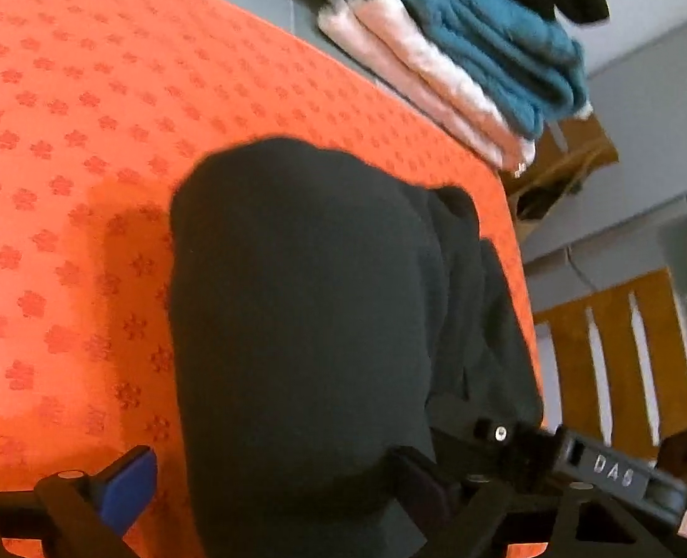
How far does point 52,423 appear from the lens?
14.4 cm

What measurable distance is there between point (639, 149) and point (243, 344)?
127.8cm

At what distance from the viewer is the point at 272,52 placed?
0.330 metres

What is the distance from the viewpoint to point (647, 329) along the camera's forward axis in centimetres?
89.0

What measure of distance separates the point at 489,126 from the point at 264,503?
451 millimetres

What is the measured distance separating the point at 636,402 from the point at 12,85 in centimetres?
110.2

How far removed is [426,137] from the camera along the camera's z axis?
0.443 m

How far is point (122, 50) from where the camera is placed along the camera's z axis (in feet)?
0.765

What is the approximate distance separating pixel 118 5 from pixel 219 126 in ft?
0.383

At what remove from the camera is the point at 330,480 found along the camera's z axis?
4.86 inches

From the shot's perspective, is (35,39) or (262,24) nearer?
(35,39)

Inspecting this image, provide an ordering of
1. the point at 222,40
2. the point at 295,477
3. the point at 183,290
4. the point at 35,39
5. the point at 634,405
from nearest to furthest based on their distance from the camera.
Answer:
the point at 295,477, the point at 183,290, the point at 35,39, the point at 222,40, the point at 634,405

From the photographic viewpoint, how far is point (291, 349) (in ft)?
0.428

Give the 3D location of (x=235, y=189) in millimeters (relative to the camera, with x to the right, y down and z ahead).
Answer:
(-34, -29, 147)

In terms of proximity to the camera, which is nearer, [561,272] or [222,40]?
[222,40]

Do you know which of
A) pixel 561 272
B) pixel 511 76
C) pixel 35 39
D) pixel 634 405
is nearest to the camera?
pixel 35 39

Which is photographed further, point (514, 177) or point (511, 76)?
point (514, 177)

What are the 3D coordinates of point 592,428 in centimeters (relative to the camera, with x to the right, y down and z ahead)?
(55.6, 30.0, 88.5)

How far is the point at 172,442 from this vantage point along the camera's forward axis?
0.175m

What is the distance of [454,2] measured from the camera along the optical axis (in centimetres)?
36.4

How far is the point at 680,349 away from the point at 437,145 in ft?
2.577

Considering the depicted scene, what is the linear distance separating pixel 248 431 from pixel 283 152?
0.302ft

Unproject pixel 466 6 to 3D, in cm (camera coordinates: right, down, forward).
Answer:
(11.9, -25.1, 36.8)
